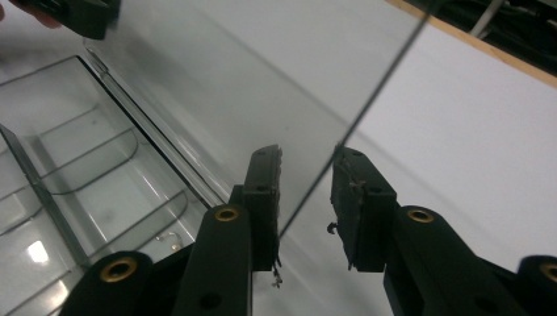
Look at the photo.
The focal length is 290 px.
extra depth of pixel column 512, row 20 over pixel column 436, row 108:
1322 mm.
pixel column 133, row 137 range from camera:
204 mm.
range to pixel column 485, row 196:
201 mm.
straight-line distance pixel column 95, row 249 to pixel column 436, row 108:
273 mm.
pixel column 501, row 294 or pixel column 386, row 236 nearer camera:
Pixel column 501, row 294.
